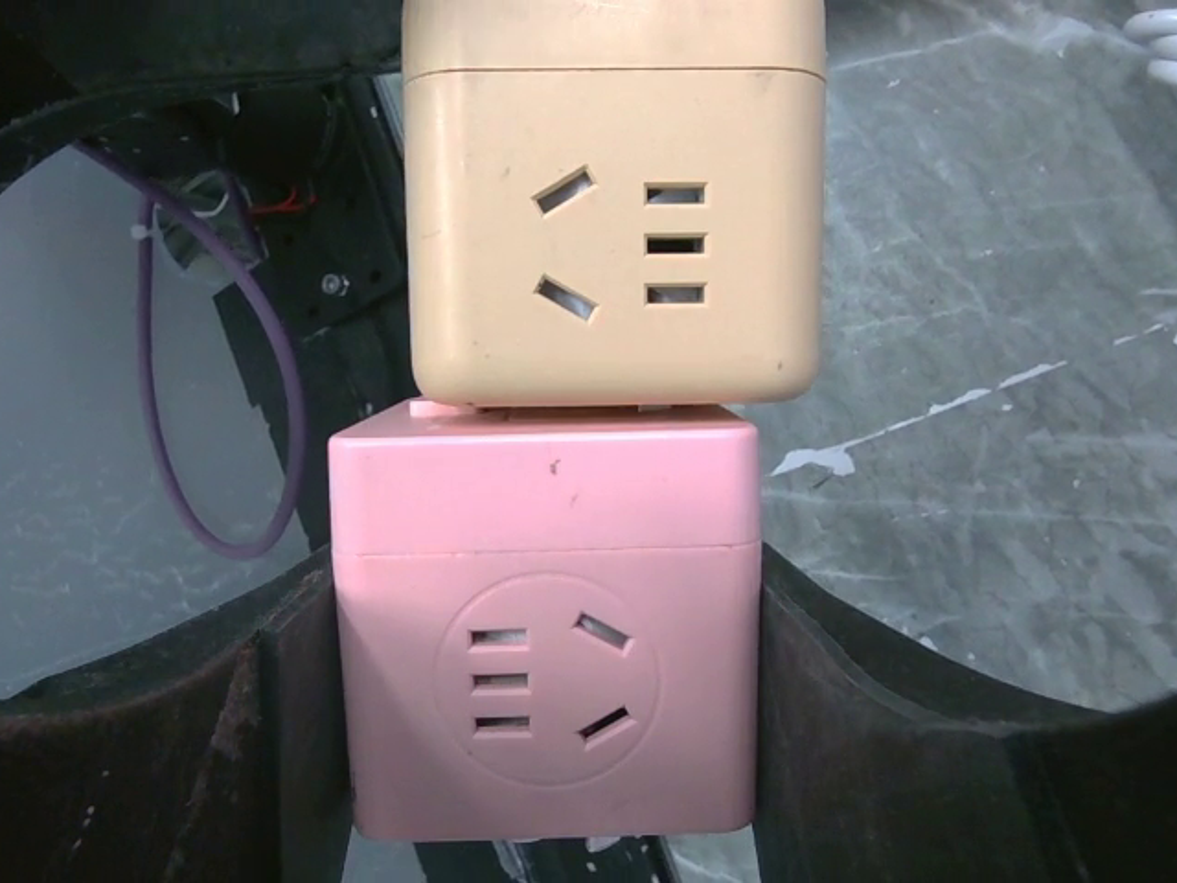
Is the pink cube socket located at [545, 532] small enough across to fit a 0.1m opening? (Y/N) Y
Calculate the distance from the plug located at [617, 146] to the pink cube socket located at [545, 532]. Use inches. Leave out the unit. 2.0
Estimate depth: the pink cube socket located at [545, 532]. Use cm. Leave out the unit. 10.6
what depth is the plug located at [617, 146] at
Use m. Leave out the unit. 0.100
